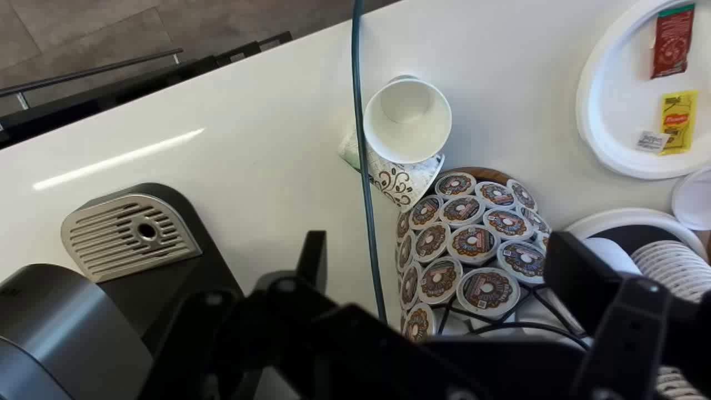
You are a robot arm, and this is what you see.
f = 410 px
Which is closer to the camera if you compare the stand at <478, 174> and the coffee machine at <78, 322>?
the coffee machine
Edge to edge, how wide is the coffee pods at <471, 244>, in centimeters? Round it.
approx. 4 cm
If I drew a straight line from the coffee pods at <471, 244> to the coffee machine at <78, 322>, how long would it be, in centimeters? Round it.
approx. 37 cm
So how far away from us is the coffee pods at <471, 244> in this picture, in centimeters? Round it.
approx. 39 cm
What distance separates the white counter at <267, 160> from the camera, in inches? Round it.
approx. 22 in
